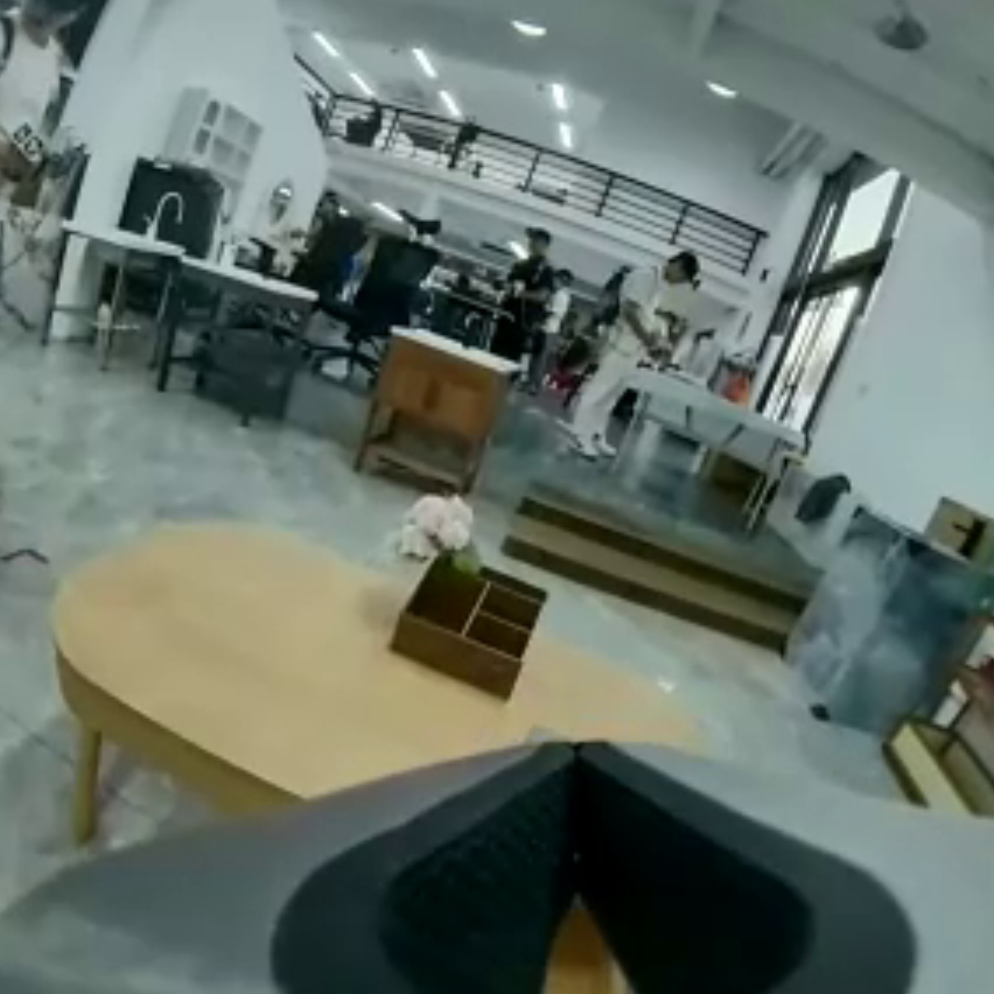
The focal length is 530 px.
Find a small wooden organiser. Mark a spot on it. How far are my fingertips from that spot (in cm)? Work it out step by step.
Where the fingertips would meet: pixel (592, 719), depth ~ 11.0 cm
Small wooden organiser: pixel (470, 621), depth ~ 75.4 cm
Ahead = object depth - fingertip depth = 75.4 - 11.0 = 64.4 cm
Right of the fingertips ~ -13.3 cm
Down from the fingertips ~ 15.8 cm
Distance = sqrt(ahead**2 + right**2 + down**2) = sqrt(64.4**2 + (-13.3)**2 + 15.8**2) = 67.6 cm
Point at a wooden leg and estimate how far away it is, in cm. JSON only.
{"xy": [92, 740], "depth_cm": 56.3}
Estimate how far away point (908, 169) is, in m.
2.23
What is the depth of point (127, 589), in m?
0.61
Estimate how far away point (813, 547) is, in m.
2.95
